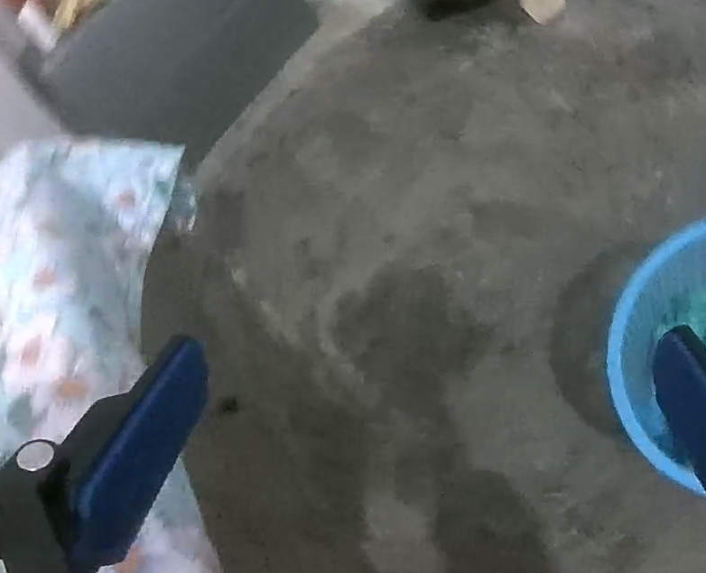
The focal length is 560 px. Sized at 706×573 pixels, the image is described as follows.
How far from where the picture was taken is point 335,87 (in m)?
1.082

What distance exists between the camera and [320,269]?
88.1cm

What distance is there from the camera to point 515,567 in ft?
1.862

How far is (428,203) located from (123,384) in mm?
616

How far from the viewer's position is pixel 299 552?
26.94 inches

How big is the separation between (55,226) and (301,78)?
85.2cm

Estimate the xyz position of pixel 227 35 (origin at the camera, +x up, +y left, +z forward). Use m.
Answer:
(0.506, 0.273, 1.049)

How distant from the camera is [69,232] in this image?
427 mm

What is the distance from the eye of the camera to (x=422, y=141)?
0.909 m

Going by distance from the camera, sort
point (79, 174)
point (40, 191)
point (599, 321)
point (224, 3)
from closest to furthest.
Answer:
point (40, 191) → point (79, 174) → point (599, 321) → point (224, 3)

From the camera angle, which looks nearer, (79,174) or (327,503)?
(79,174)

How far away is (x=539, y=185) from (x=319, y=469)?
51.0cm

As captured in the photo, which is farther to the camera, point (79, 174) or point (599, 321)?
point (599, 321)

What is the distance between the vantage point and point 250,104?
1.172 meters

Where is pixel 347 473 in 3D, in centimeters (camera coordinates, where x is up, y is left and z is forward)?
(-24.8, 1.3, 70.9)

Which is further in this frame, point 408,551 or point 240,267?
point 240,267

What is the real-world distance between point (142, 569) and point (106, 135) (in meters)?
0.923

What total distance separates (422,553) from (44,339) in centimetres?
50.2

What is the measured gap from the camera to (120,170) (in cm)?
58.4

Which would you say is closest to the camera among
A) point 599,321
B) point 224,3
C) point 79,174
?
point 79,174

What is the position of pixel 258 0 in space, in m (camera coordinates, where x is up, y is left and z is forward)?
(0.596, 0.217, 1.061)

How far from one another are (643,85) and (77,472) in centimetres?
91.3

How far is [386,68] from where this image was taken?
1042 millimetres
